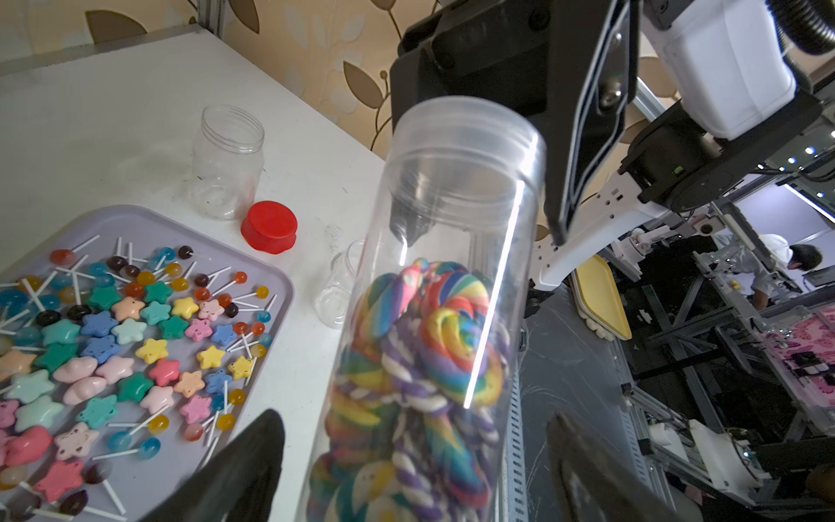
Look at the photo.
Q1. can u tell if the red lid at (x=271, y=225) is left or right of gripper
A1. left

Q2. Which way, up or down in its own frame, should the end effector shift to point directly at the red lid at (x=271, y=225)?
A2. down

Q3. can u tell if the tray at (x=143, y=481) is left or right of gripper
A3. left

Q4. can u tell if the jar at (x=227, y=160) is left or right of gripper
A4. left

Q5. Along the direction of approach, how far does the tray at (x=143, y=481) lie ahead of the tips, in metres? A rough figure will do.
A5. 0.08 m

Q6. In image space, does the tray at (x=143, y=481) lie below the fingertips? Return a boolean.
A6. true

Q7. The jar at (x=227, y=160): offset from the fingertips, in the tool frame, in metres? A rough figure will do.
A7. 0.22 m left / 0.03 m up / 0.28 m forward

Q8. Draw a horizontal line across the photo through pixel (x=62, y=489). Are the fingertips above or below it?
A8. above

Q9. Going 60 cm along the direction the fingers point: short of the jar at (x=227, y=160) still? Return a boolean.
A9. false

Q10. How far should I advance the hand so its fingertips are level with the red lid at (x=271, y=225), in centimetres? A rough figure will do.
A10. 32 cm

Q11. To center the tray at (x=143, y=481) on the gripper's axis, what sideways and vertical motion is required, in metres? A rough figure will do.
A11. 0.23 m left / 0.18 m down

